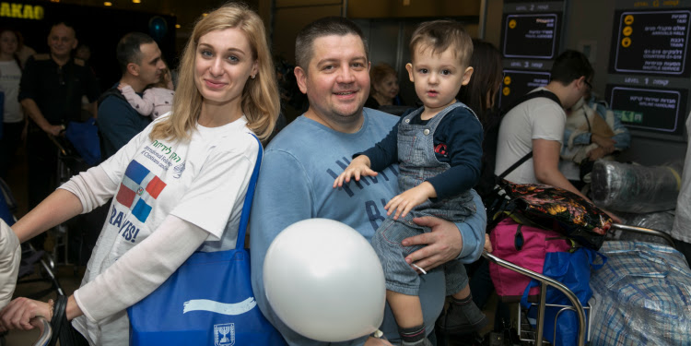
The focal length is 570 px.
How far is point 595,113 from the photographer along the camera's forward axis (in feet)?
13.6

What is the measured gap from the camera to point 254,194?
1.77m

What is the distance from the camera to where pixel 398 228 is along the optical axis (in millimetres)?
1859

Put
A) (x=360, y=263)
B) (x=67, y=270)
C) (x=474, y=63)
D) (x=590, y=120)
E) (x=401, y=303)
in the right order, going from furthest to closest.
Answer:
(x=67, y=270) → (x=590, y=120) → (x=474, y=63) → (x=401, y=303) → (x=360, y=263)

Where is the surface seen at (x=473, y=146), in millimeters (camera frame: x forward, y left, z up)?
(1830, -409, 86)

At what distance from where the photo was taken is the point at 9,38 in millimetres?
6359

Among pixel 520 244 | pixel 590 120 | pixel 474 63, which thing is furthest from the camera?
pixel 590 120

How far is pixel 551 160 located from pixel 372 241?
6.25ft

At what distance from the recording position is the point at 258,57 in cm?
198

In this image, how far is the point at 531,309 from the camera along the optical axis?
106 inches

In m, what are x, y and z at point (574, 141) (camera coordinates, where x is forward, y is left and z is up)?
(3.98, -1.60, 0.22)

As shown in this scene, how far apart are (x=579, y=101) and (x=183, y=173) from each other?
10.5 feet

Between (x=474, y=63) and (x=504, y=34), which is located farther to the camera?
(x=504, y=34)

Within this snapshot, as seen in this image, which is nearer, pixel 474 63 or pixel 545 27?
pixel 474 63

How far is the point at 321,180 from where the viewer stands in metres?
1.82

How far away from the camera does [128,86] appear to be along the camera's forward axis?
349cm

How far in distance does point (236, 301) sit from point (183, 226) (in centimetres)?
26

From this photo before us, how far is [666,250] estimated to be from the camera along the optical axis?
9.21 feet

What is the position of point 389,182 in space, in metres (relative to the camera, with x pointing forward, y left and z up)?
(2.03, -0.16, -0.03)

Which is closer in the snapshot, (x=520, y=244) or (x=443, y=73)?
(x=443, y=73)

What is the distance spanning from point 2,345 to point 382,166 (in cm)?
172

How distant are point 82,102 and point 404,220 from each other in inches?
198

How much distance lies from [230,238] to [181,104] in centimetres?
51
